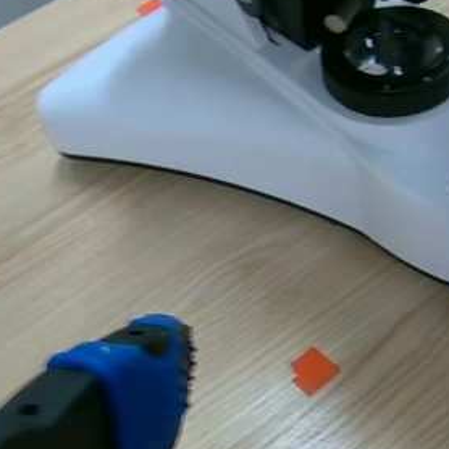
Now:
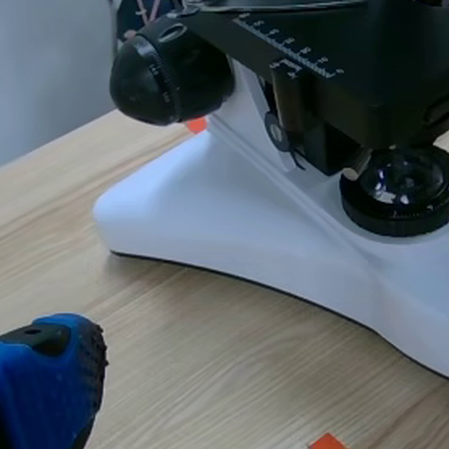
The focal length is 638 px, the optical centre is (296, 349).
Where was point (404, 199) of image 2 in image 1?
[397, 70]
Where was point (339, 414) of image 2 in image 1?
[325, 326]
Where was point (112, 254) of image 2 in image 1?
[62, 157]
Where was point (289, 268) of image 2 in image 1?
[264, 163]
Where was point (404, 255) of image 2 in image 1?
[397, 139]
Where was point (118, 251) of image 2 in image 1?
[69, 153]
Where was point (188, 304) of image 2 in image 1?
[151, 211]
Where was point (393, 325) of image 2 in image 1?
[384, 223]
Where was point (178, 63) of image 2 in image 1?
out of view
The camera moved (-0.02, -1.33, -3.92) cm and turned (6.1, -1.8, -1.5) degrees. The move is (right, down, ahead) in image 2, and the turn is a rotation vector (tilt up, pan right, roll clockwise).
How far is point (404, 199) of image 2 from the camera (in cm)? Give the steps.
In image 1: (397, 70)
Lens distortion: small
Without the rotation = (397, 70) rotated by (-6.1, 1.8, 1.5) degrees = (419, 149)
Parallax in y = 149 - 199 = -50 px
Pixels from centre = 149 - 349 = -200 px
Depth = (focal length · move down - pixels from centre · move ahead) / parallax = (638 · (-1.33) - (-200) · (-3.92)) / (-50) = (-848.54 - 784) / (-50) = -1632.54 / (-50) = 32.7 cm
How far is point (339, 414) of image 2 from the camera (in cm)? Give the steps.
In image 1: (325, 326)
Lens distortion: small
Without the rotation = (325, 326) rotated by (-6.1, 1.8, 1.5) degrees = (345, 395)
Parallax in y = 395 - 414 = -19 px
Pixels from centre = 395 - 349 = 46 px
Depth = (focal length · move down - pixels from centre · move ahead) / parallax = (638 · (-1.33) - 46 · (-3.92)) / (-19) = (-848.54 - (-180.32)) / (-19) = -668.22 / (-19) = 35.2 cm
